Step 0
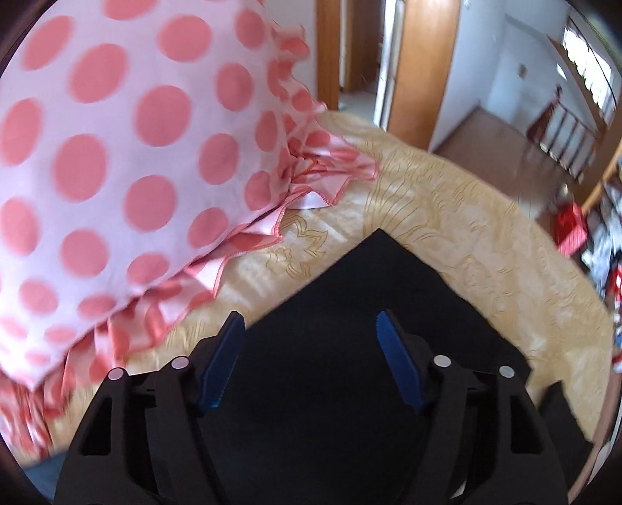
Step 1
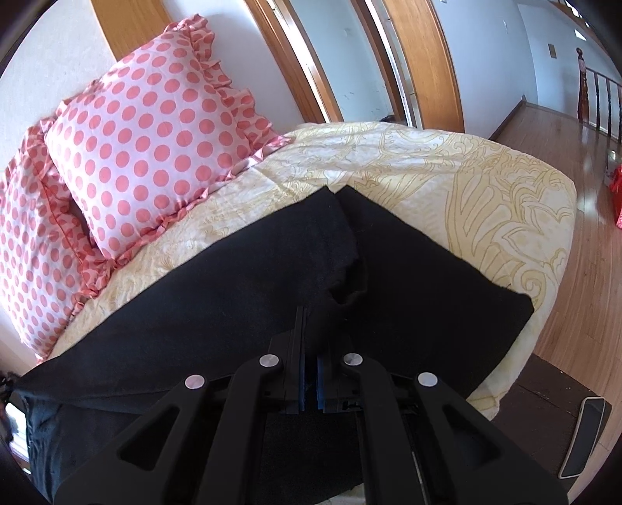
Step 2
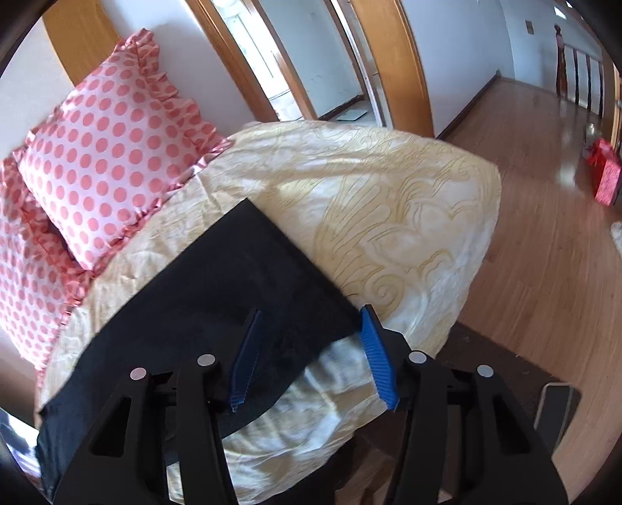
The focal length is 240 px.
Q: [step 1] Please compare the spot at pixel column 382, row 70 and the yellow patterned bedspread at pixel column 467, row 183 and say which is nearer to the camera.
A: the yellow patterned bedspread at pixel column 467, row 183
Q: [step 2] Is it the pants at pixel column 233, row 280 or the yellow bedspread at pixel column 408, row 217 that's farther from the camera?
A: the pants
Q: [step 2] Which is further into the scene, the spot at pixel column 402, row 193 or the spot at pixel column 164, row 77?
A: the spot at pixel column 164, row 77
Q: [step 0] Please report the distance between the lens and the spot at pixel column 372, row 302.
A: 141 mm
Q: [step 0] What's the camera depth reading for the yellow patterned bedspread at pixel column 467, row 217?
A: 177 mm
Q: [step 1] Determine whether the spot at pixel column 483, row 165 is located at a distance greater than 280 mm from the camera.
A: nope
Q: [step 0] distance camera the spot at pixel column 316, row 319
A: 136 mm
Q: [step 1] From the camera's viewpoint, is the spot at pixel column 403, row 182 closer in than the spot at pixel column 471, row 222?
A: nope
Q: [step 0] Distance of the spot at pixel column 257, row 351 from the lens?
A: 126 mm
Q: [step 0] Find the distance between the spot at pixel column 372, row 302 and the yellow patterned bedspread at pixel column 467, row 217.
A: 123 mm
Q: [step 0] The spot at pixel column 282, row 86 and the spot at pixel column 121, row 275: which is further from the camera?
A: the spot at pixel column 282, row 86
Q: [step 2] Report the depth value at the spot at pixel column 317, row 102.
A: 2076 mm
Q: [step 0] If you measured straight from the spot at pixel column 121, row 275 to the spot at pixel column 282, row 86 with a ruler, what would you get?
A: 203 mm
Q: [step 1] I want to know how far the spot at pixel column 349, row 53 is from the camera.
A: 1807 mm
